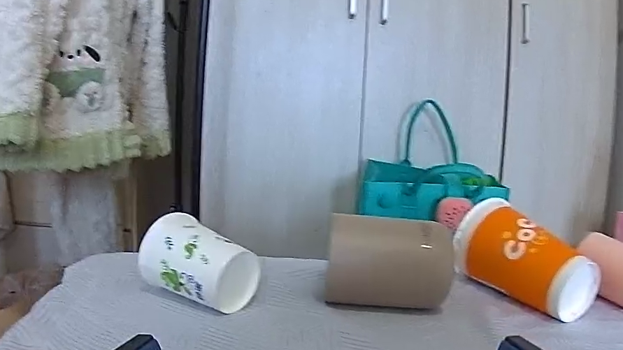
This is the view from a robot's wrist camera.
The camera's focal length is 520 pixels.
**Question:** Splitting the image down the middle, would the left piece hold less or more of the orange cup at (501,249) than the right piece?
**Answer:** less

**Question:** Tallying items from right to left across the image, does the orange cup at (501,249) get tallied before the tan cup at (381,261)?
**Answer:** yes

